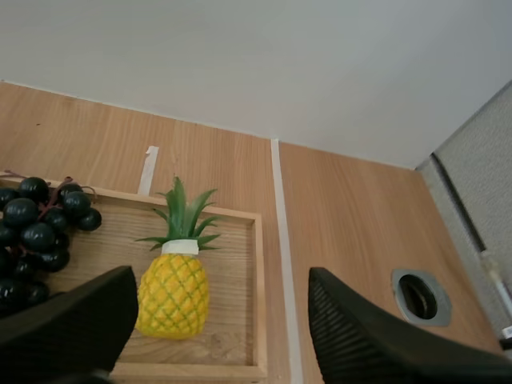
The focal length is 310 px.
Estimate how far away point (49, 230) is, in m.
0.229
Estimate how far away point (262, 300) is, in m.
0.287
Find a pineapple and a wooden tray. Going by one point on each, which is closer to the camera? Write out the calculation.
Pineapple: pixel (173, 290), depth ≈ 22.8 cm
Wooden tray: pixel (228, 351), depth ≈ 26.7 cm
Comparison: 22.8 < 26.7
Closer to the camera: pineapple
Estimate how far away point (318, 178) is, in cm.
44.5
